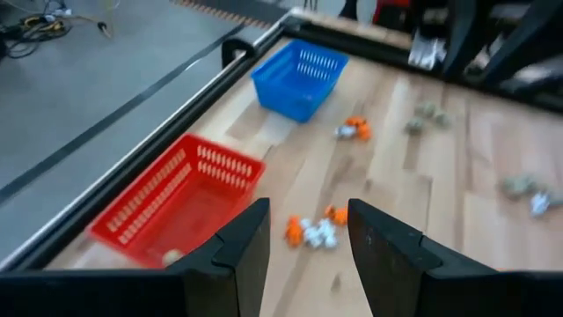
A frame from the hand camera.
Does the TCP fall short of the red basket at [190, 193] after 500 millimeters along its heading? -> no
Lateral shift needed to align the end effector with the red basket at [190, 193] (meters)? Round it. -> left: 0.13 meters
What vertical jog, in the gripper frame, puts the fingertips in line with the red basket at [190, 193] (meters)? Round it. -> down: 0.10 meters
